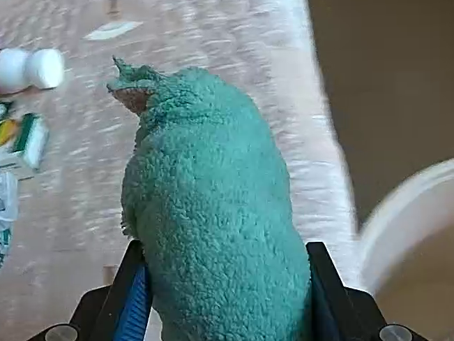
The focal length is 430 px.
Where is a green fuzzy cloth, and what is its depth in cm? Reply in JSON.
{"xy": [215, 209], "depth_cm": 10.1}
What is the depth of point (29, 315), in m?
0.248
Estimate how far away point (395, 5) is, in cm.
113.0
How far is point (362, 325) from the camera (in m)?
0.081
